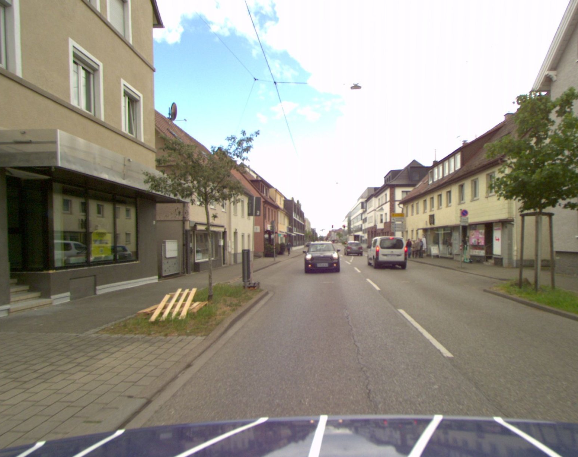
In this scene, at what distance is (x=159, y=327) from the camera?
632cm

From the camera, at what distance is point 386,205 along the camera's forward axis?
49766mm

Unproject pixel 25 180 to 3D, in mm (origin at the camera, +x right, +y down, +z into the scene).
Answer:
(-5522, -998, 7945)

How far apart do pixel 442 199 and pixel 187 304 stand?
2461cm

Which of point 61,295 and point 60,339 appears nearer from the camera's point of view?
point 60,339

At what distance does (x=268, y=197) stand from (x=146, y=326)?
31296 mm

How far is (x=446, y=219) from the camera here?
25424mm

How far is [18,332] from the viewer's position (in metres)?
6.58

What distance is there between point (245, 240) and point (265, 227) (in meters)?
7.75

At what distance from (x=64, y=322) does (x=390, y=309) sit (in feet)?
22.6

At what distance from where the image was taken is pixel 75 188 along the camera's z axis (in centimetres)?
917

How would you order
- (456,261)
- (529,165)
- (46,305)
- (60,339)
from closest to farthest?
(60,339), (46,305), (529,165), (456,261)

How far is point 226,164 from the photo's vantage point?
7886 mm

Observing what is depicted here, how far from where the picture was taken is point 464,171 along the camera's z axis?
71.4 ft

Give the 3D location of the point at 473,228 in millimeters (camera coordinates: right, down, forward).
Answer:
(12160, 36, 20998)

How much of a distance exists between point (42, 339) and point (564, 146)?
11.5 m

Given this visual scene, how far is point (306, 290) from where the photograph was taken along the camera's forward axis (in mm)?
11595

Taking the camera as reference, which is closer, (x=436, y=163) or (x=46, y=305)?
(x=46, y=305)

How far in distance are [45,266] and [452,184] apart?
24.4 meters

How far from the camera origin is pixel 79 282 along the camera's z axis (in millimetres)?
9328

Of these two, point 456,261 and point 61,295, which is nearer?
point 61,295

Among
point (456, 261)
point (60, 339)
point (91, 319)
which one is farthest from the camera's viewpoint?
point (456, 261)

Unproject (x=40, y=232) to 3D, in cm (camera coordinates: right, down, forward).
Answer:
(-655, 16, 988)
